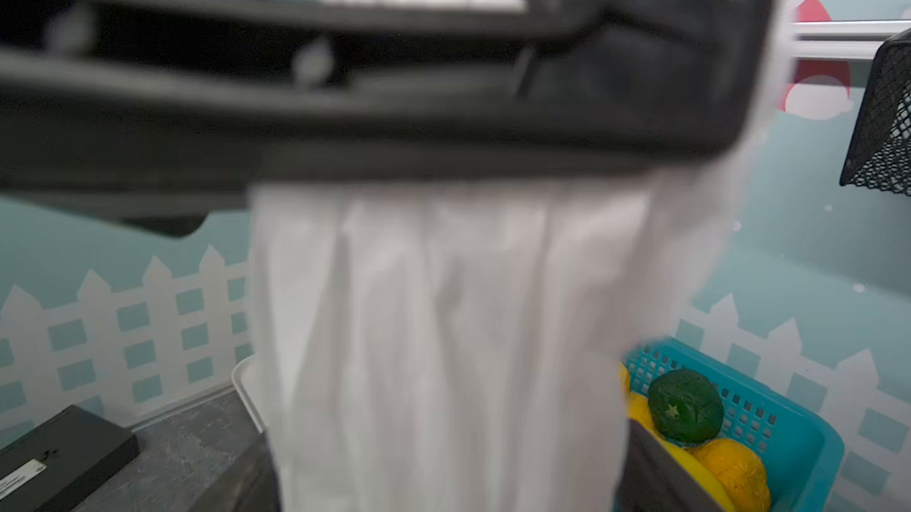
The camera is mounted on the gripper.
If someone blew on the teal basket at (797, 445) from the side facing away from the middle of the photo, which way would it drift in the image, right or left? left
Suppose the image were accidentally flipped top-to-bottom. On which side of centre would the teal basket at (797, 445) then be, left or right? right
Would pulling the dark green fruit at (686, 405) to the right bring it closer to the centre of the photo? no
